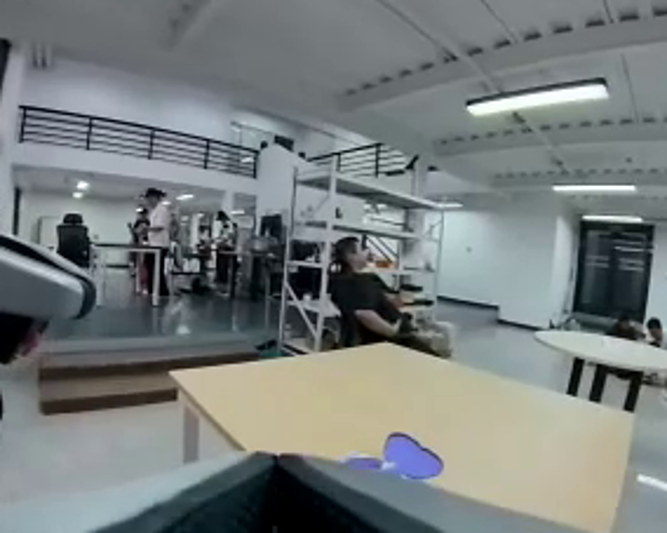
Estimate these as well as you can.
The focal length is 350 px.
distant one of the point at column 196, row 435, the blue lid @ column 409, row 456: The point at column 196, row 435
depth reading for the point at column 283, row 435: 0.70 meters
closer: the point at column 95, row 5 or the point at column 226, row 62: The point at column 95, row 5
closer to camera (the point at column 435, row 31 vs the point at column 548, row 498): The point at column 548, row 498
